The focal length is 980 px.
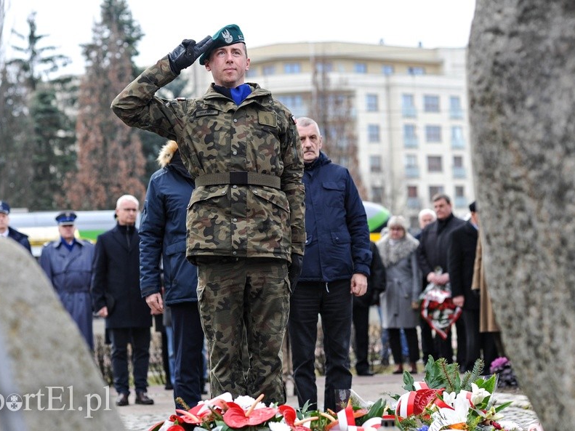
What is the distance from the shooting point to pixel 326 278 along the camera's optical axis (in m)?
6.66

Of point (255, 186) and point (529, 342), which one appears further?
point (255, 186)

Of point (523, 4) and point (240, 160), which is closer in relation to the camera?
point (523, 4)

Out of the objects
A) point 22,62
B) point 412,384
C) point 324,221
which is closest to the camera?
point 412,384

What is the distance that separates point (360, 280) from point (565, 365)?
165 inches

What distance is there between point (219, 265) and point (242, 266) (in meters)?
0.12

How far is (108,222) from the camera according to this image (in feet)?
96.0

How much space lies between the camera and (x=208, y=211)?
5.04 m

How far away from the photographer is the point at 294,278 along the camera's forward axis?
17.6 feet

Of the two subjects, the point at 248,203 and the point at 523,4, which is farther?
the point at 248,203

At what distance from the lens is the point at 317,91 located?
5580 centimetres

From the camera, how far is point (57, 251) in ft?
38.0

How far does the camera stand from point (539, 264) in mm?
2509

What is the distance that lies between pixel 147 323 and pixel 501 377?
3.53 meters

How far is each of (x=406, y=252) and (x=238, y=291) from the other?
7.89 meters

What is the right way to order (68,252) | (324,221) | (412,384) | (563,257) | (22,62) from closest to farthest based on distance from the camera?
1. (563,257)
2. (412,384)
3. (324,221)
4. (68,252)
5. (22,62)

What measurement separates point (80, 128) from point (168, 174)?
143 ft

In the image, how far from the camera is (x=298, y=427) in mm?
3993

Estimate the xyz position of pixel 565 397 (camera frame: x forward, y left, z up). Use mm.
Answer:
(2480, -700, -457)

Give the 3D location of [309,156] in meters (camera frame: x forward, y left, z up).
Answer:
(6.96, -0.15, 0.42)

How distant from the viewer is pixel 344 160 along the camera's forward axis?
59061 mm

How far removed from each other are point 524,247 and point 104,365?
10656mm

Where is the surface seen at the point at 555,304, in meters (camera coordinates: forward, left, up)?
(2.49, -0.67, -0.23)
